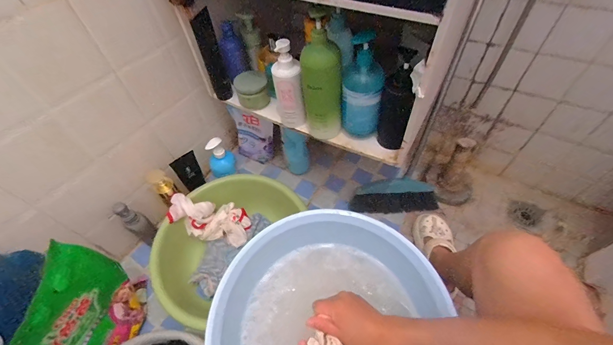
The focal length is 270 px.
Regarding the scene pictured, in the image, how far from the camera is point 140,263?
818 mm

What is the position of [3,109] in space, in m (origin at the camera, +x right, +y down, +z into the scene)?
(-0.550, -0.113, 0.491)

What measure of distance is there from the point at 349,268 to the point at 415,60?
416 millimetres

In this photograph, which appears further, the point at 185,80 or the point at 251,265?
the point at 185,80

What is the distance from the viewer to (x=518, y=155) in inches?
37.04

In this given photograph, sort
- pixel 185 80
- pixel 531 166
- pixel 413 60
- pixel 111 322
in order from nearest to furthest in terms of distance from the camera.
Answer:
pixel 413 60 < pixel 111 322 < pixel 185 80 < pixel 531 166

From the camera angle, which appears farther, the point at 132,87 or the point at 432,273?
the point at 132,87

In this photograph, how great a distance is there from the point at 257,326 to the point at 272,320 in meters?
0.030

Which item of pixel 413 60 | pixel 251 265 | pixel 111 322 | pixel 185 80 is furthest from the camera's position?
pixel 185 80

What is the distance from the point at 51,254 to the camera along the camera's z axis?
49.8 centimetres

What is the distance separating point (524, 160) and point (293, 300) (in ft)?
3.074

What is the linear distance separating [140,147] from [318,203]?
1.847 ft

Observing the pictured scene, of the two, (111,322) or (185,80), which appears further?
(185,80)

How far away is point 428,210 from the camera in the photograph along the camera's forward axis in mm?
895

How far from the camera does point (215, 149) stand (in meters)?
0.885

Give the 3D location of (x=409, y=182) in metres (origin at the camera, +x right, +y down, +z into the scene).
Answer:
(0.349, 0.034, 0.917)

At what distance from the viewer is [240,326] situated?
0.510 meters

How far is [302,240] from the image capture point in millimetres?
611

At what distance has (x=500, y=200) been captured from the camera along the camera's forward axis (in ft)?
3.309

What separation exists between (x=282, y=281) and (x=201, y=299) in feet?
1.120

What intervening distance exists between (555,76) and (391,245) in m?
0.690

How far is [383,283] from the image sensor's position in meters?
0.537

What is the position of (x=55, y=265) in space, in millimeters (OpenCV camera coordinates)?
(-463, 172, 498)
